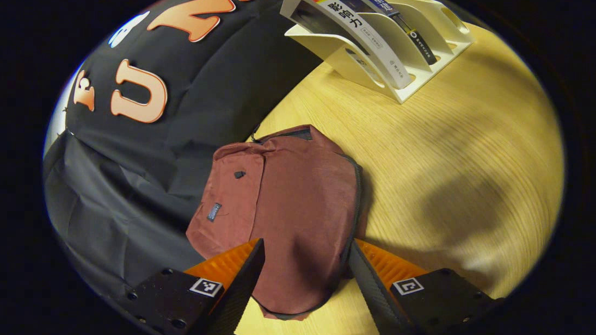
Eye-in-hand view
From pixel x=311, y=55 to the dark red schoolbag at x=287, y=204 it is 21.8 inches.
Straight-line distance, pixel x=320, y=67 to pixel x=414, y=154: 19.6 inches.
The camera sees pixel x=311, y=55 at a depth of 18.7 inches.
Between pixel x=391, y=157 and pixel x=347, y=100, the distance is 7.2 inches.
Measured from the camera, the farther of pixel x=391, y=157 and pixel x=320, y=67 is pixel x=320, y=67.
Between pixel x=414, y=154 and pixel x=243, y=118, the nearer to the camera turns out to be pixel x=414, y=154.
Seen from the camera, of the dark red schoolbag at x=287, y=204 and pixel x=347, y=100 the further one is pixel x=347, y=100.
